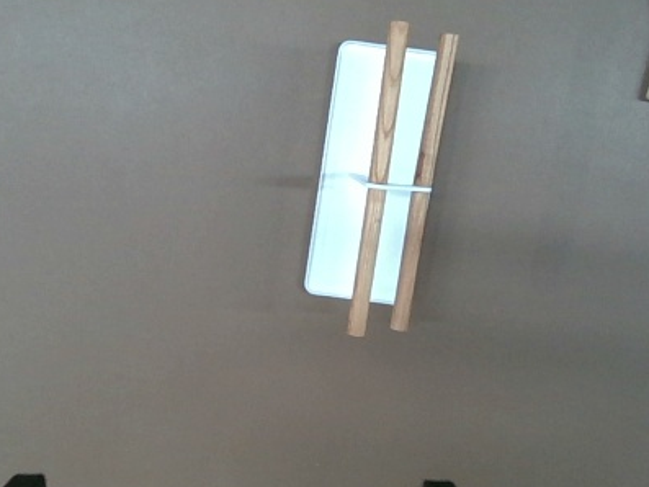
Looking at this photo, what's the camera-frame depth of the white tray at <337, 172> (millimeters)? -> 606 millimetres
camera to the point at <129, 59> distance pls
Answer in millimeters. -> 586 millimetres
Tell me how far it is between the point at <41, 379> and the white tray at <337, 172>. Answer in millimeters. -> 369 millimetres
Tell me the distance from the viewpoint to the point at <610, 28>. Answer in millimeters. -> 613 millimetres
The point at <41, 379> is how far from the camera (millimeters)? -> 629 millimetres
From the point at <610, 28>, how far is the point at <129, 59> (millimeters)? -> 445 millimetres
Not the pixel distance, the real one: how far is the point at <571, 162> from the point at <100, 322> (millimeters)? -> 489 millimetres
